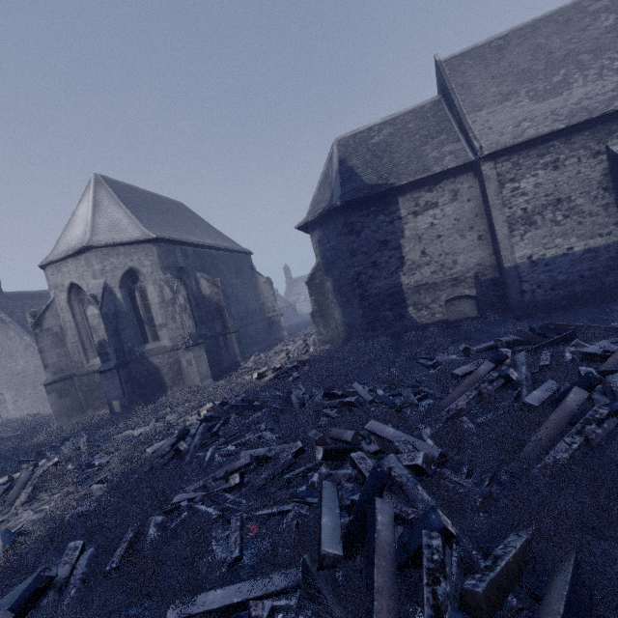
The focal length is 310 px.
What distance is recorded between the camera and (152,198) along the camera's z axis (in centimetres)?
1923

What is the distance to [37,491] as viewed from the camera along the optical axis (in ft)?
23.5

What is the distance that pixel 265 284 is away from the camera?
24422 millimetres

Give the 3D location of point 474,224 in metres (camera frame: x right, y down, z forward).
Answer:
(7.35, -3.75, 13.71)

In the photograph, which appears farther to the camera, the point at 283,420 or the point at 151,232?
the point at 151,232

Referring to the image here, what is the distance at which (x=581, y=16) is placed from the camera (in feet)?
45.0

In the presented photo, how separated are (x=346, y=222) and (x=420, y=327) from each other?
625 cm

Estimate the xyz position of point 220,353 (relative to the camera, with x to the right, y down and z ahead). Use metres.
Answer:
(-4.97, 2.53, 17.39)

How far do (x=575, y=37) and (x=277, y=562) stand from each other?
21.3 meters

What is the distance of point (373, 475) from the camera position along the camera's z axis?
381cm

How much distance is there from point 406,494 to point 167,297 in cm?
1382

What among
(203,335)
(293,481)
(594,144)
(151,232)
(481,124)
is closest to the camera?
(293,481)

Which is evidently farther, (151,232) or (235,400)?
(151,232)

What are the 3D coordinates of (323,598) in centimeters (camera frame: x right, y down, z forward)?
(14, 269, 288)

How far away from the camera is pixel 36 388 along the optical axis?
1977 centimetres

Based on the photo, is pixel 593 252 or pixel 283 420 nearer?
pixel 283 420

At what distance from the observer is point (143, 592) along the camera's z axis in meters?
3.34

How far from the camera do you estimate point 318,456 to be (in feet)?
16.5

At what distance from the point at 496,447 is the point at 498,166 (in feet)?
40.8

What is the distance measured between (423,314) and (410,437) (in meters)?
10.6

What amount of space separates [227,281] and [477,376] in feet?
54.6

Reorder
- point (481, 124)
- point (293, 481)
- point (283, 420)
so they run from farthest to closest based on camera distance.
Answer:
point (481, 124) → point (283, 420) → point (293, 481)

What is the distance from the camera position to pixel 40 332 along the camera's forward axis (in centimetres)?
1367
